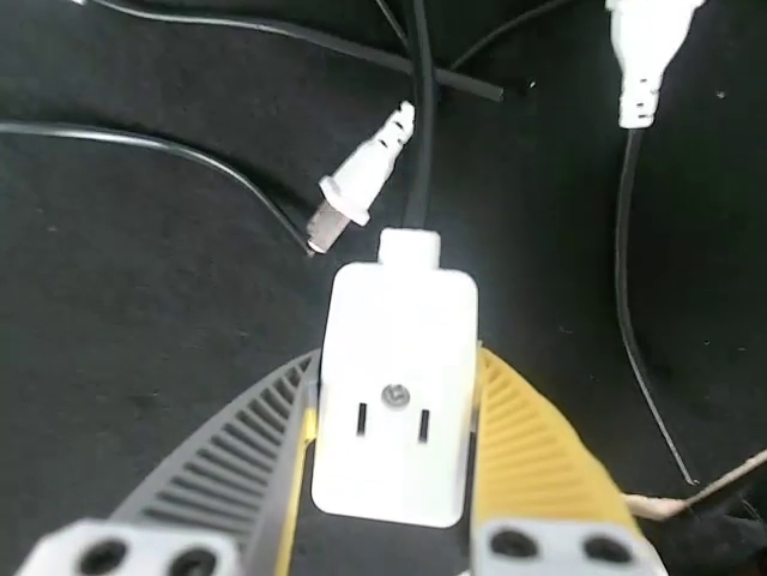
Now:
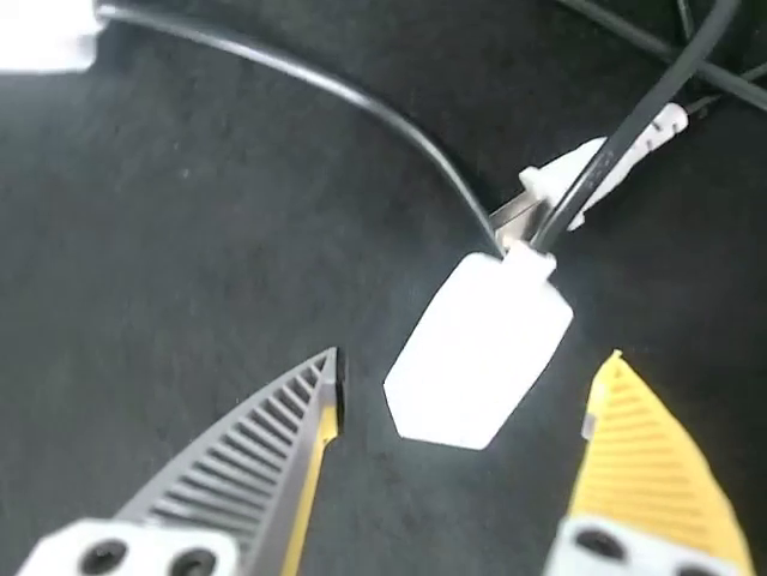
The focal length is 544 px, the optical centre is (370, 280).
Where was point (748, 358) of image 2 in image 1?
[519, 274]
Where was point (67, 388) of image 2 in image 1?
[23, 410]
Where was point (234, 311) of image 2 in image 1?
[129, 325]
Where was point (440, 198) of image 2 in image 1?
[259, 207]
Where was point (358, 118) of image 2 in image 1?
[175, 159]
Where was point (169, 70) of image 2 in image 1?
[13, 153]
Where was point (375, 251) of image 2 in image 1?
[223, 257]
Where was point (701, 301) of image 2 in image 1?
[474, 241]
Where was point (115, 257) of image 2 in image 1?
[23, 305]
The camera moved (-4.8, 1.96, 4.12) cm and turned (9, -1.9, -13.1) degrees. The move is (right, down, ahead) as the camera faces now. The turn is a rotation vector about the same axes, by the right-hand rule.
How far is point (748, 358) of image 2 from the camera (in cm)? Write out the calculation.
Match in image 1: (519, 274)
Lens distortion: small
Without the rotation = (519, 274) rotated by (-9, 1.9, 13.1) degrees = (528, 397)
Shift in x = 528 - 748 = -220 px
Pixels from centre = 528 - 370 = 158 px
Depth = (focal length · move right - pixels from centre · move ahead) / shift = (544 · (-4.8) - 158 · 4.12) / (-220) = (-2611.2 - 650.96) / (-220) = -3262.16 / (-220) = 14.8 cm
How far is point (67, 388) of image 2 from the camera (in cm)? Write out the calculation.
Match in image 1: (23, 410)
Lens distortion: small
Without the rotation = (23, 410) rotated by (-9, 1.9, 13.1) degrees = (5, 416)
Shift in x = 5 - 67 = -62 px
Pixels from centre = 5 - 370 = -365 px
Depth = (focal length · move right - pixels from centre · move ahead) / shift = (544 · (-4.8) - (-365) · 4.12) / (-62) = (-2611.2 - (-1503.8)) / (-62) = -1107.4 / (-62) = 17.9 cm
